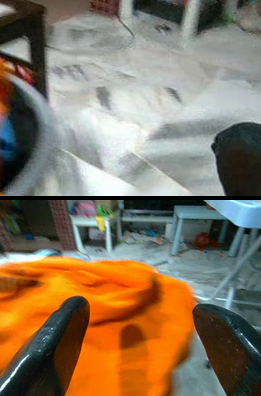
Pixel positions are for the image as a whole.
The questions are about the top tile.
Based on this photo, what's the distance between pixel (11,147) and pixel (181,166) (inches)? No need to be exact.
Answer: 36 in.
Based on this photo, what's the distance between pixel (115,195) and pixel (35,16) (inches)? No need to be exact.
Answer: 22 in.
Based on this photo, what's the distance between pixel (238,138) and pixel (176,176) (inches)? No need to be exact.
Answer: 45 in.
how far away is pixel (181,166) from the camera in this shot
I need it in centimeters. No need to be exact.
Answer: 125 cm.
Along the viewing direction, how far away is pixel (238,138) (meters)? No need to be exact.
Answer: 0.10 m.
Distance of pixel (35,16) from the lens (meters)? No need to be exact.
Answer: 1.15 m.
